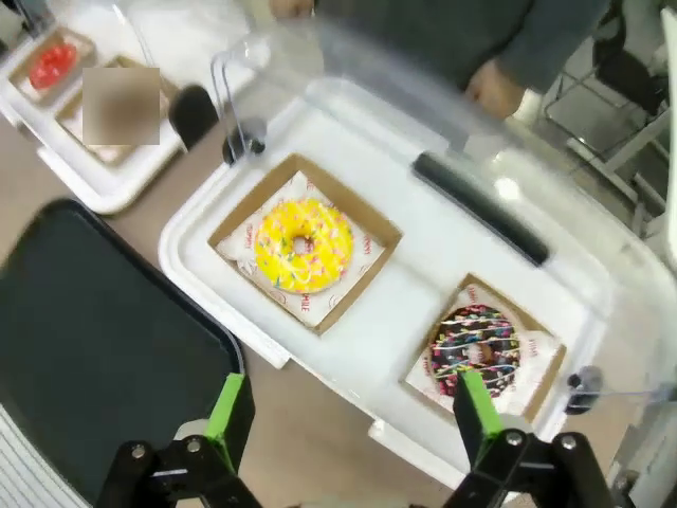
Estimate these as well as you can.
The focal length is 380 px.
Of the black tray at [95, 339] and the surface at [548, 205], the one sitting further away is the black tray at [95, 339].
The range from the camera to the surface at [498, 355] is 32.8 centimeters.
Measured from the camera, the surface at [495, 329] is 33.4 centimeters away.
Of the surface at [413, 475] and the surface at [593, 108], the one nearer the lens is the surface at [413, 475].
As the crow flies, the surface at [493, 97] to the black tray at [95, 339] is 60.2 centimeters.
